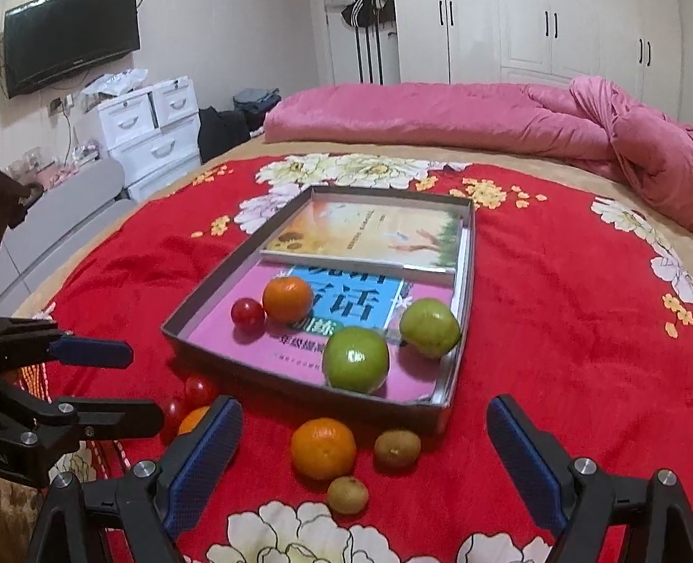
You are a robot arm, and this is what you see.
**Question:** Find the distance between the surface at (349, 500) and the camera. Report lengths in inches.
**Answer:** 5.7 inches

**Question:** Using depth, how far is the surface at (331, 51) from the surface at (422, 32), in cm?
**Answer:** 124.6 centimetres

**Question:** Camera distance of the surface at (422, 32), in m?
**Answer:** 1.969 metres

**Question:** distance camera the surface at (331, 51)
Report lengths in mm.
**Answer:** 2850 millimetres

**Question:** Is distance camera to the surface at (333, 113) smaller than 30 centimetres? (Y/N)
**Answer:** N

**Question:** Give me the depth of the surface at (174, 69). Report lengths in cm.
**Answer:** 151.6 centimetres

